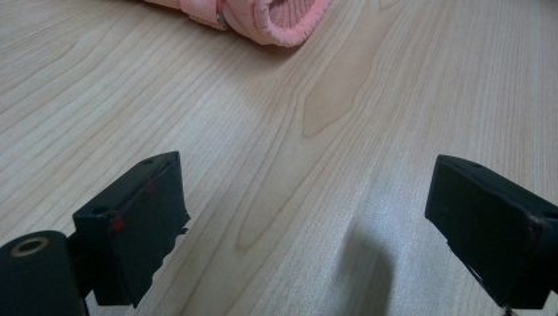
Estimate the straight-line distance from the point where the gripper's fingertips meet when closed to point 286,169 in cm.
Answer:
1.2

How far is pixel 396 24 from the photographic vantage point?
0.629ft

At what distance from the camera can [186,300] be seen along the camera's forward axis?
0.306 ft

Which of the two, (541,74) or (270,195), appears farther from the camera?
(541,74)

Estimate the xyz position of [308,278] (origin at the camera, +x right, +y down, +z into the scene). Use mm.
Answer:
(10, 43, 101)

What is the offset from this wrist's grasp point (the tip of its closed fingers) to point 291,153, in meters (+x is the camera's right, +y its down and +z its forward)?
(-0.004, -0.010, 0.015)

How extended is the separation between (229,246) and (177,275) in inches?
0.78

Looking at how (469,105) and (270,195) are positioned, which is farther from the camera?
(469,105)

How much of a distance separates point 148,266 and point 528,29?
0.283m

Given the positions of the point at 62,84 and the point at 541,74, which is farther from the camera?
the point at 541,74

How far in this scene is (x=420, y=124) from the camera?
0.481 feet

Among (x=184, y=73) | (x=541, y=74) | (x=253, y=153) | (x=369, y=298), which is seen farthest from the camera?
(x=541, y=74)

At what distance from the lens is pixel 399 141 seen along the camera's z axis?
139 millimetres

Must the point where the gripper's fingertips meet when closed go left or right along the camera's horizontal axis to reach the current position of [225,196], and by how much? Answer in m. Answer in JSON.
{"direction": "left", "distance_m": 0.031}

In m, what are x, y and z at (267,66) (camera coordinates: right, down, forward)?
(-0.006, -0.050, 0.156)

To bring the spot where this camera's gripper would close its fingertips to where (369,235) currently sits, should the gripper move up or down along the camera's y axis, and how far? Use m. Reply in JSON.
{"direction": "down", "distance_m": 0.023}

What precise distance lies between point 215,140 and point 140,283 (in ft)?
0.232

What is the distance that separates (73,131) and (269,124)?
0.085 metres

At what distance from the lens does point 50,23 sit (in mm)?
155

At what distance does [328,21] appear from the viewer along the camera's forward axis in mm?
185

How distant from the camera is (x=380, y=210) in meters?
0.118

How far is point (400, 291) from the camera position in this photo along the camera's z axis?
10.2cm

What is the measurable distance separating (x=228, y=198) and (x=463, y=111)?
135 millimetres

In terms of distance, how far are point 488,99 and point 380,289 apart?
13.2 centimetres

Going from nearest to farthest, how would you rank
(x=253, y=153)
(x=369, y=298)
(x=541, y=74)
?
(x=369, y=298)
(x=253, y=153)
(x=541, y=74)

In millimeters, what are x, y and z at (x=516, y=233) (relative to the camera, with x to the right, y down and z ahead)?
(51, 16, 61)

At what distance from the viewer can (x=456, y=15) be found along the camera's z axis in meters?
0.207
